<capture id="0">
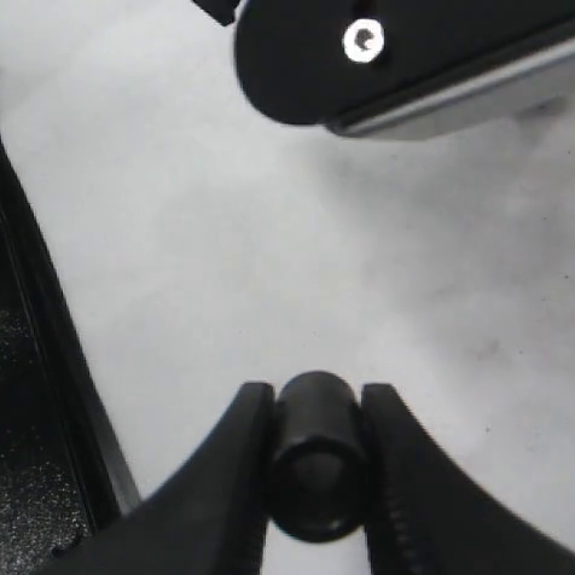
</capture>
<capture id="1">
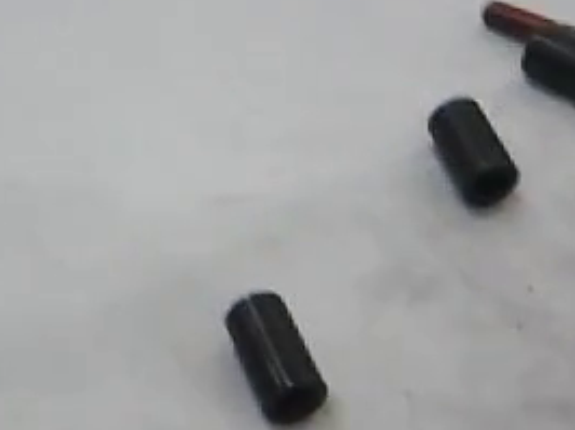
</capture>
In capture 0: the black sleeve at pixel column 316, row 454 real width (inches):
0.6
